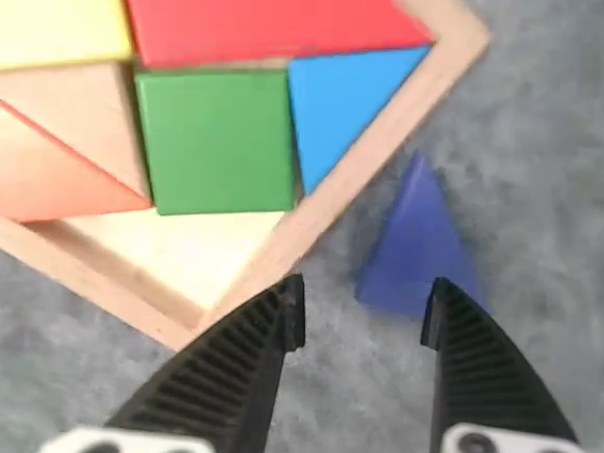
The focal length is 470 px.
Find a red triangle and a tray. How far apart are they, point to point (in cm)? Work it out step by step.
Red triangle: at (260, 7), depth ≈ 10.8 cm
Tray: at (459, 41), depth ≈ 11.5 cm
Offset in the image plane ≈ 4.7 cm
Depth offset = 11.5 - 10.8 = 0.7 cm
Straight-line distance = sqrt(offset in the image plane^2 + depth offset^2) = sqrt(4.7^2 + 0.7^2) = 4.8 cm
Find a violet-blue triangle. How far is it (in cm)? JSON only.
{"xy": [414, 247], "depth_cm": 13.9}
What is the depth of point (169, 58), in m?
0.11
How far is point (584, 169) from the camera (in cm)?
14.1
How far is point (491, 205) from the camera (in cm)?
14.3
